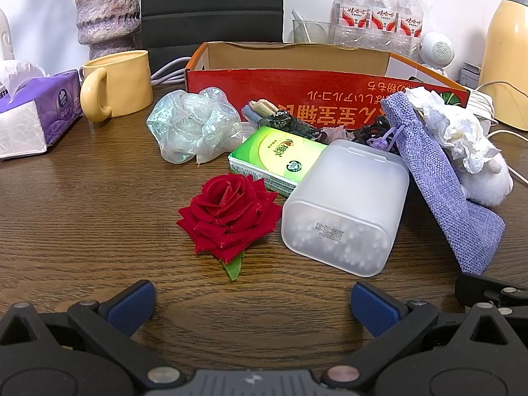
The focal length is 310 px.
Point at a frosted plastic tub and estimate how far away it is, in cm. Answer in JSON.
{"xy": [345, 210], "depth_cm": 15.1}
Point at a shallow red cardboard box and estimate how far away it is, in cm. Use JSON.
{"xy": [322, 89], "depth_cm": 27.8}
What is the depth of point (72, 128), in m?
0.349
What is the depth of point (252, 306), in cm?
15.4
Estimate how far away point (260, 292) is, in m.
0.160
